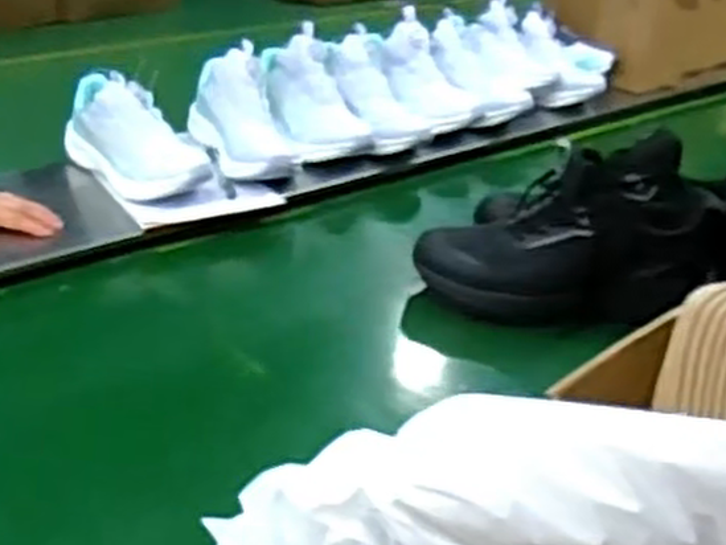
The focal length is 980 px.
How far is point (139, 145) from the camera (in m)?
1.170
